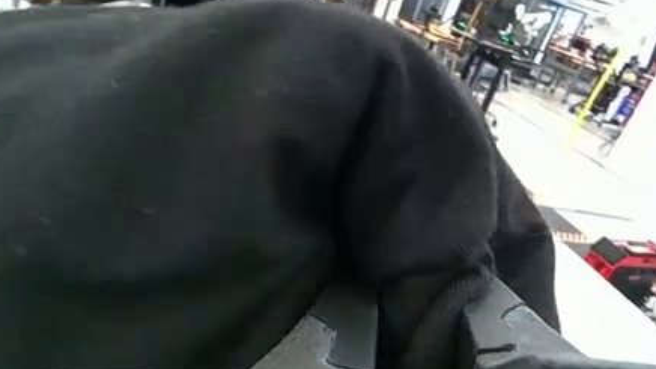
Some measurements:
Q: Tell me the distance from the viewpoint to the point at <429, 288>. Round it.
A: 8 centimeters.
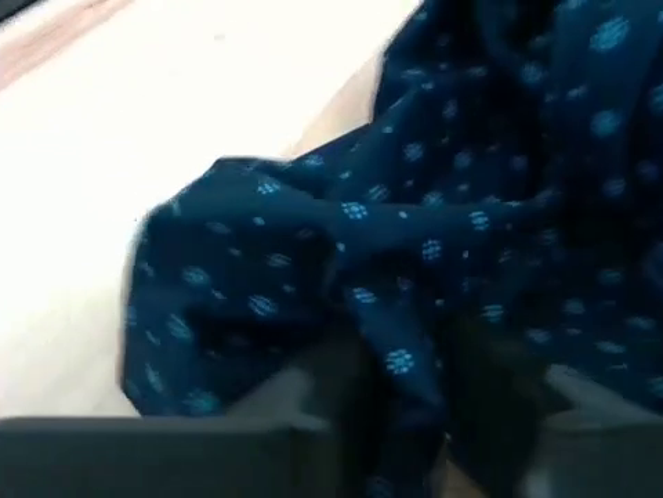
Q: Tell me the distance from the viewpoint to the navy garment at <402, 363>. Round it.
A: 8 centimeters.
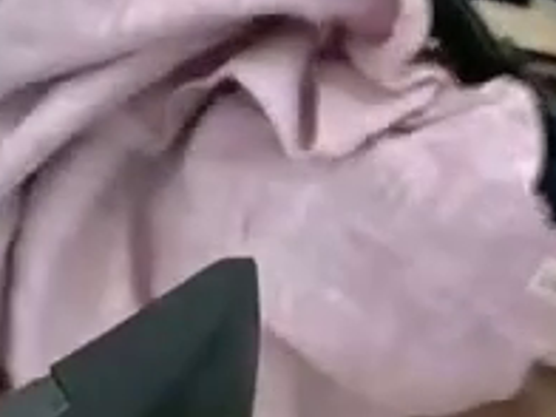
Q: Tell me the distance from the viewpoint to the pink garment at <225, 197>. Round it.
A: 25 centimeters.
